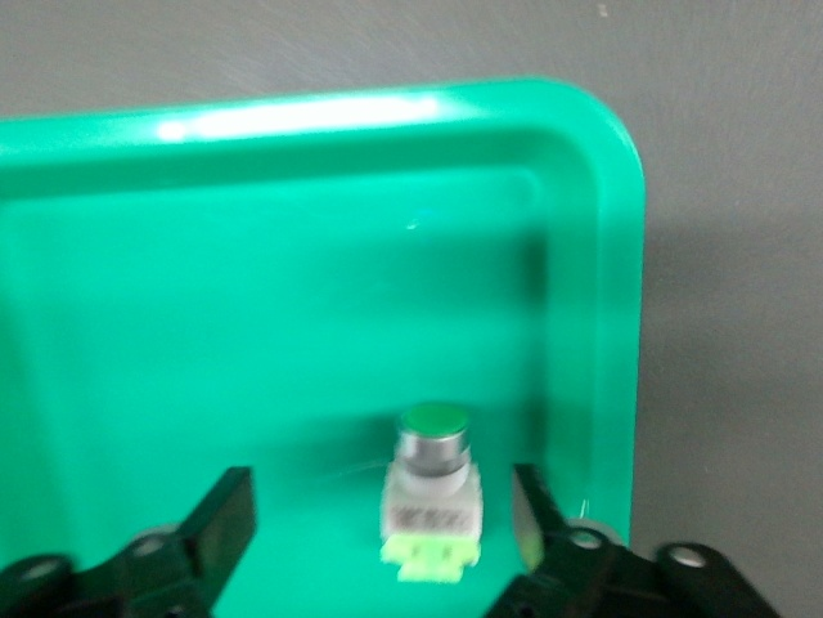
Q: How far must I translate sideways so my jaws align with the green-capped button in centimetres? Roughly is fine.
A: right: 2cm
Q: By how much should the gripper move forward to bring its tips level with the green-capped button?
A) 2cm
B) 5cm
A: A)
